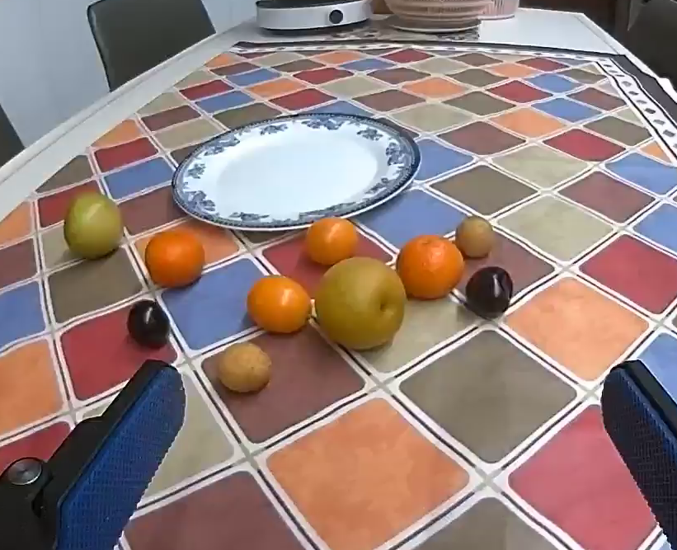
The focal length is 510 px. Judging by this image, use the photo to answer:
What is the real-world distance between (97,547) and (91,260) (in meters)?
0.33

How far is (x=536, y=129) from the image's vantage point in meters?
0.49

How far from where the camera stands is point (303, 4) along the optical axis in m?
0.88

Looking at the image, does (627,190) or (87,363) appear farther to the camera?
(627,190)

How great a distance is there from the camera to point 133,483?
0.09 meters

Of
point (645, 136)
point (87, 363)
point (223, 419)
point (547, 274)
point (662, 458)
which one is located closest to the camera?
point (662, 458)

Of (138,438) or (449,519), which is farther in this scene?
(449,519)

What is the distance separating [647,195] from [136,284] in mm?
413

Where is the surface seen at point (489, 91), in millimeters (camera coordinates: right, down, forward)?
(187, -227, 587)

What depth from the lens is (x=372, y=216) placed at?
0.38 metres

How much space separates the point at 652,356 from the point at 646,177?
230 millimetres

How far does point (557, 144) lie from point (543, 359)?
287 mm

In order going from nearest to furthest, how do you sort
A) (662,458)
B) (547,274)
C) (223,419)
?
(662,458) → (223,419) → (547,274)

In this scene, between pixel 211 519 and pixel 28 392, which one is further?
pixel 28 392

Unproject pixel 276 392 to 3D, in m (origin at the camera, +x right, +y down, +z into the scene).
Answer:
(-0.032, 0.061, 0.255)

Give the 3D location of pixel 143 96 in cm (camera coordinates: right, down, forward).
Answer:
(-29.3, -25.1, 67.6)

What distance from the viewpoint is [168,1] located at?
103.2 centimetres

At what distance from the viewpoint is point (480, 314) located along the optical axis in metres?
0.28

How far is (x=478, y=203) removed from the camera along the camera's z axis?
0.38 meters

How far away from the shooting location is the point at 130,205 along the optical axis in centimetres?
42.1

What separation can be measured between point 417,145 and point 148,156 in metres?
0.28

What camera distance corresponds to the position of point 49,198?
449 mm

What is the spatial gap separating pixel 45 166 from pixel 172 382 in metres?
0.53
